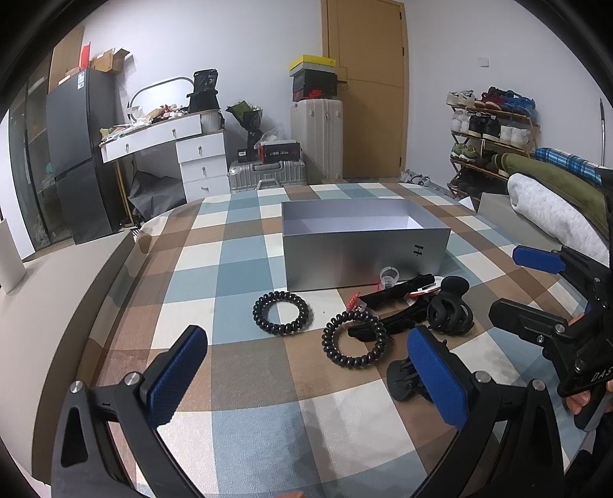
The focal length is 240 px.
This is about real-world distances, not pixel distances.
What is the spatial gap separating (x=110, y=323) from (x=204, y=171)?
150.7 cm

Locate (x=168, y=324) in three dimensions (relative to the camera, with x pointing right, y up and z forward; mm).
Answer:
(-137, -62, 198)

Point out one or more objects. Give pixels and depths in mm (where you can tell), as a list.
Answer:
- white dresser [200,161]: 1380 mm
- clear ring [388,276]
- open silver box [364,249]: 219 mm
- checked cover [244,259]: 291 mm
- black strap [397,294]: 217 mm

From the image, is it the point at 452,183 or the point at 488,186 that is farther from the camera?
the point at 452,183

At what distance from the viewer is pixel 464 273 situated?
0.26 m

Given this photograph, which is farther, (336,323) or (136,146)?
(136,146)

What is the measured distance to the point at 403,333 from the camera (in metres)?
0.19

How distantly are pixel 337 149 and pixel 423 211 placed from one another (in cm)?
146.3

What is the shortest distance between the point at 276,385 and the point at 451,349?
0.15m

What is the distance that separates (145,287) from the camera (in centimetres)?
24.2

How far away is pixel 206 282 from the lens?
10.02 inches

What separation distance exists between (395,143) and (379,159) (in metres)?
0.27

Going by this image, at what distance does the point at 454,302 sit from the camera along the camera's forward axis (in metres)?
0.18

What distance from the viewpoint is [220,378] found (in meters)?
0.16

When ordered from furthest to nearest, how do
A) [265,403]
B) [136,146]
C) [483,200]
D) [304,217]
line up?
[136,146], [483,200], [304,217], [265,403]

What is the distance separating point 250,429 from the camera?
4.87 inches

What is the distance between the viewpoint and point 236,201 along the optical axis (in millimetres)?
478

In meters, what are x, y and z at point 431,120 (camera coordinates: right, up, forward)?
(1.144, 1.298, 1.652)
